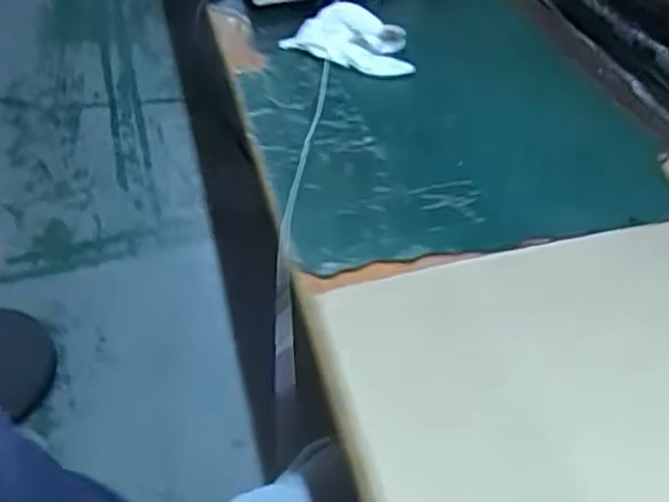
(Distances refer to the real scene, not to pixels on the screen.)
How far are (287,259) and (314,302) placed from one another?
37mm

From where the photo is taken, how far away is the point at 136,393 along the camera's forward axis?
134.7 cm

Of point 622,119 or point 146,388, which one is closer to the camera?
point 622,119

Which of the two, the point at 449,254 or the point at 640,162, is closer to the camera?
the point at 449,254

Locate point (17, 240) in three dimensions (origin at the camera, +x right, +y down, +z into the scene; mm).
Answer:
(-702, -23, 1568)

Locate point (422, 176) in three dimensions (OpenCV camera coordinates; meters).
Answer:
(0.062, -0.052, 0.497)

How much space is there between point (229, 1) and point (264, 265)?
76.1 centimetres

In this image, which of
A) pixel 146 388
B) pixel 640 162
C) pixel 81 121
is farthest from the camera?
pixel 81 121

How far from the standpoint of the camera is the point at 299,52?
632mm

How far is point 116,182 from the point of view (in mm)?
1674

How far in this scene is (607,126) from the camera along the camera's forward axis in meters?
0.536

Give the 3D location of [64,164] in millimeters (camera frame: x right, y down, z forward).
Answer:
(-643, -205, 1698)

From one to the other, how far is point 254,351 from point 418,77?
822 millimetres

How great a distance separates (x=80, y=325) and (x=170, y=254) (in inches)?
9.05

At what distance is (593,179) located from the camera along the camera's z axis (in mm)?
485

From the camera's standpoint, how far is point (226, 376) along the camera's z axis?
1327mm

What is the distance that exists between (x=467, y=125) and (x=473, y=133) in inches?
0.48

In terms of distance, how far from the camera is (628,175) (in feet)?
1.612

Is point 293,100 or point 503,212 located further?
point 293,100

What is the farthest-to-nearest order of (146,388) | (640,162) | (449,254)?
1. (146,388)
2. (640,162)
3. (449,254)

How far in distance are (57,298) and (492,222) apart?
4.003ft

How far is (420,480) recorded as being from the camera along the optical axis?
495 millimetres

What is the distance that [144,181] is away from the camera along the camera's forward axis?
5.460 ft
